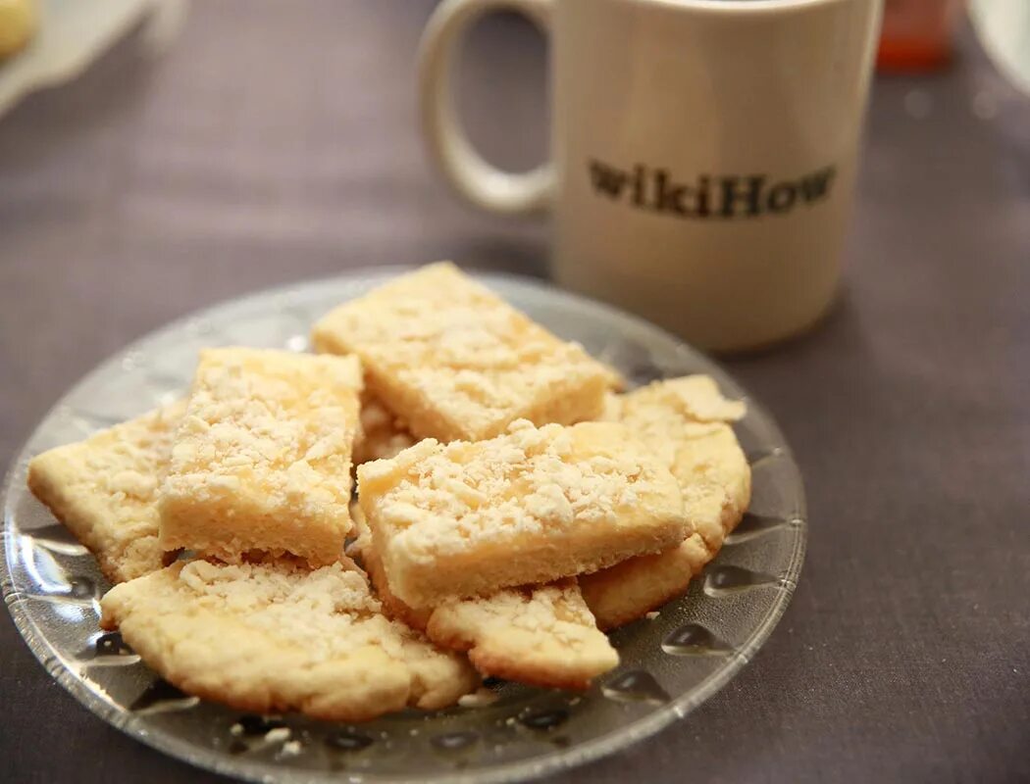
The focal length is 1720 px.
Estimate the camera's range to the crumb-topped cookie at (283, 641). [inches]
13.7 in.
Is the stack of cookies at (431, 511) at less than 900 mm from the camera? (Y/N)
Y.
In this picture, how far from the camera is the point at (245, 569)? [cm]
36.7 cm.
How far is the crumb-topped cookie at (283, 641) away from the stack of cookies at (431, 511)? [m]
0.041 m.
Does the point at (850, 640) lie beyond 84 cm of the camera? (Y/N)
N.
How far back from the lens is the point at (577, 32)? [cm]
44.5 cm.
